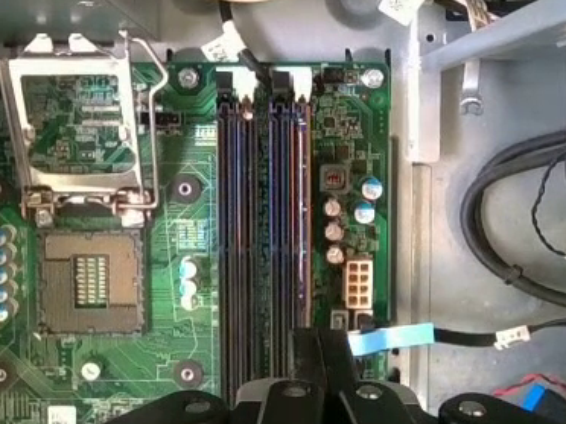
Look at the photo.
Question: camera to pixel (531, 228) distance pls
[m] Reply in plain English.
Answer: That's 0.26 metres.

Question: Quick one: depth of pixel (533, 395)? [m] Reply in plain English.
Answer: 0.23 metres.

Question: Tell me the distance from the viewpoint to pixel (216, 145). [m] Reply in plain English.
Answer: I'd estimate 0.23 metres.

